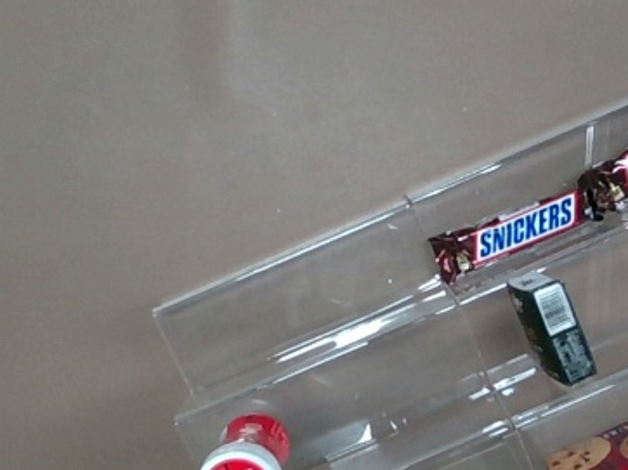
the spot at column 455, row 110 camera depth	562 mm.
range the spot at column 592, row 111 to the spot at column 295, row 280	280 mm.
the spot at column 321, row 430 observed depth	578 mm.
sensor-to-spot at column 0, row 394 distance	591 mm.
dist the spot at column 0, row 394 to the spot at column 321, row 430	263 mm.
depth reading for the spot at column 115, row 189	579 mm.
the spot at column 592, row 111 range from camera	556 mm.
